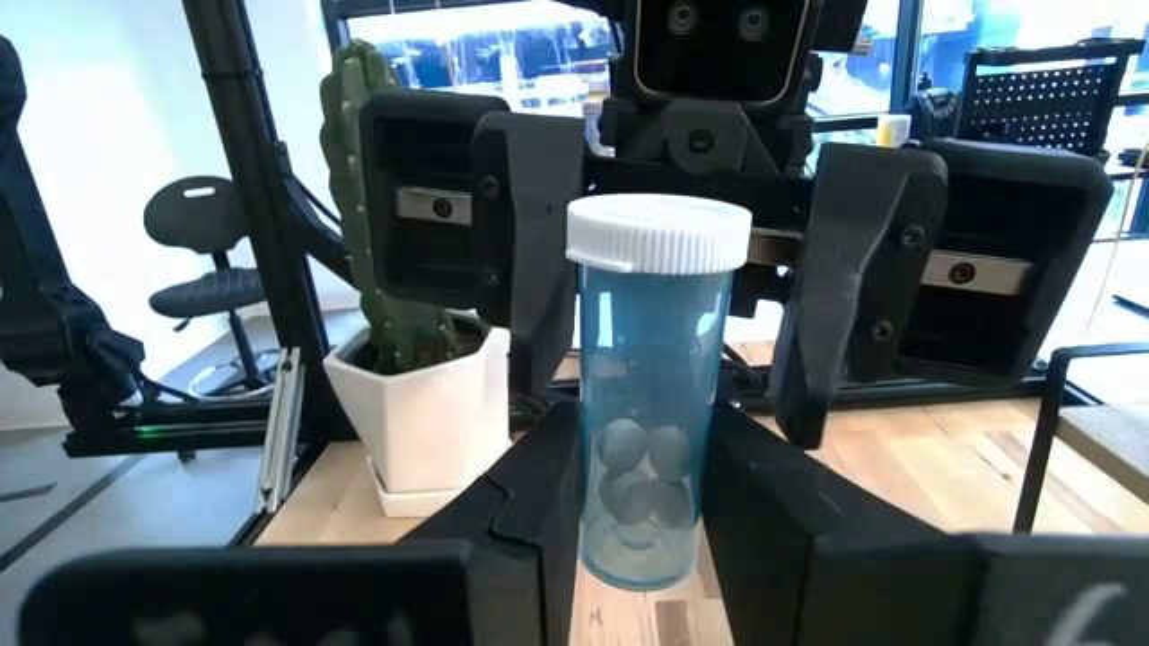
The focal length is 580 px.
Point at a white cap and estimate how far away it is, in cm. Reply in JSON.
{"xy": [636, 232], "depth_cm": 7.9}
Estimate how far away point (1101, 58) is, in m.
1.807
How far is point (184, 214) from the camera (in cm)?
229.5
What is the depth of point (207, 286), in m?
2.251
